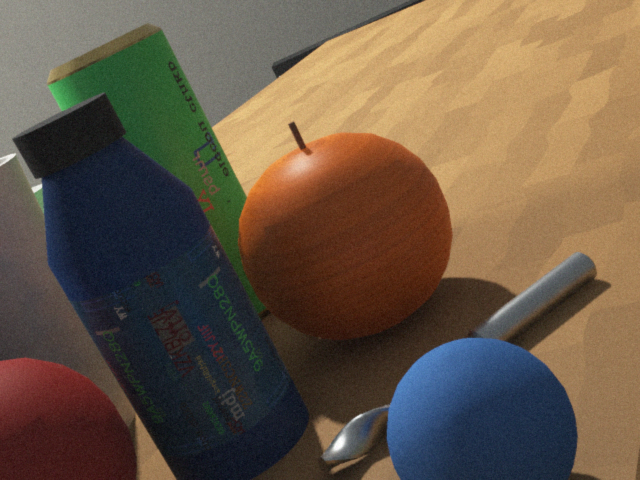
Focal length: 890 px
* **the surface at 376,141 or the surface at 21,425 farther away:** surface at 376,141
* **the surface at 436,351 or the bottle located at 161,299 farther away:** bottle located at 161,299
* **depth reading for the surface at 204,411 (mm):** 264
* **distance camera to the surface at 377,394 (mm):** 286
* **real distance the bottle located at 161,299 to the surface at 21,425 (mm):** 50
